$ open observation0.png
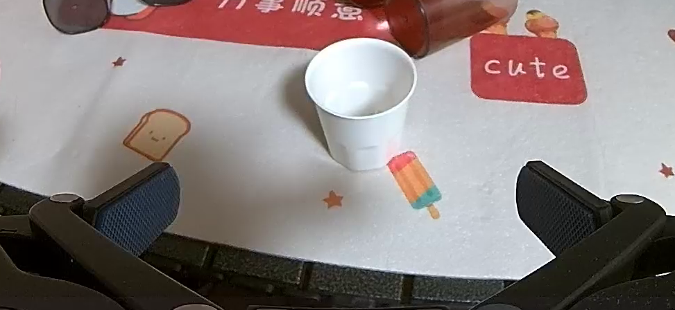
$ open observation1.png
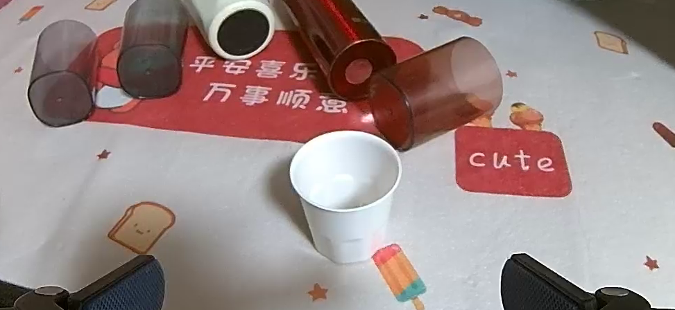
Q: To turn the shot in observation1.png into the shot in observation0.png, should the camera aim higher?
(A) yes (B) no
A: B
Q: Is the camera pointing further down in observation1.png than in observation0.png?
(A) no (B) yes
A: A
